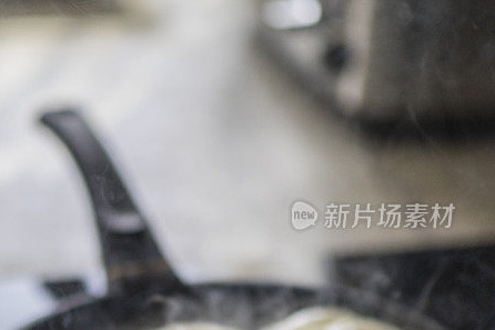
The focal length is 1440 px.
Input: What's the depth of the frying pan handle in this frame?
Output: Roughly 742 mm.
